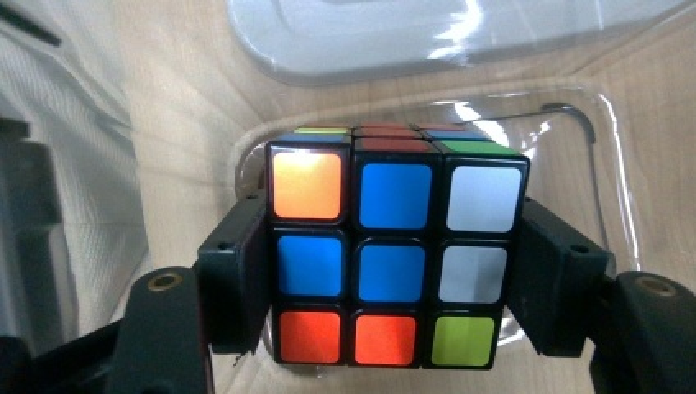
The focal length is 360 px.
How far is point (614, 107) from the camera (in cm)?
18.6
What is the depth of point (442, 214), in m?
0.086
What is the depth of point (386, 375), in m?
0.177
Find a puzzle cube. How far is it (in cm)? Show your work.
Location: (307, 158)
Endpoints: (268, 177), (347, 180)
Apparent span = √((347 − 268)² + (180 − 177)²) = 79 px
Real span ≈ 1.9 cm
Distance = focal length × real span / apparent span = 360 × 1.9 / 79 = 8.7 cm
